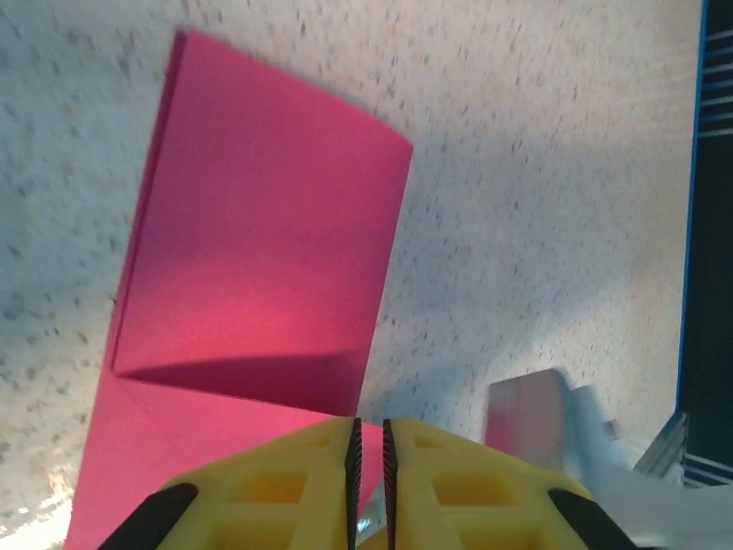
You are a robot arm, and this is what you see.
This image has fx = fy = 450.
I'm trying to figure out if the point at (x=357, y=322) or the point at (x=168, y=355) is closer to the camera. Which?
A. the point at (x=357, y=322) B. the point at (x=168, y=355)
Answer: B
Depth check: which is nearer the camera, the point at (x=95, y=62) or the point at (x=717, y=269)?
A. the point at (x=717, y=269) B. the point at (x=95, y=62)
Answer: B
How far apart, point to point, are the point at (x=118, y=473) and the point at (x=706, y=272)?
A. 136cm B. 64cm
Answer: B
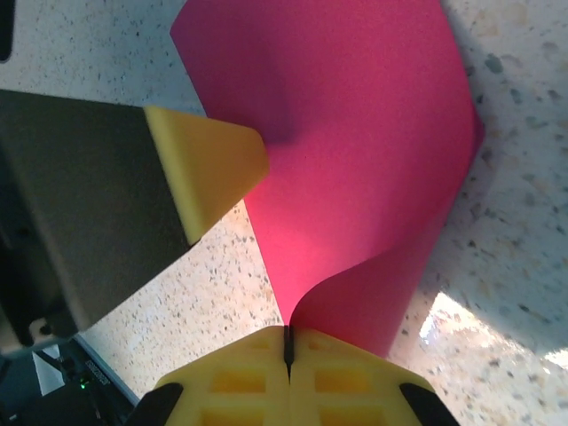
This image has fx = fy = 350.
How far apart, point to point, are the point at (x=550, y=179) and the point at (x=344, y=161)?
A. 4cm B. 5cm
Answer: B
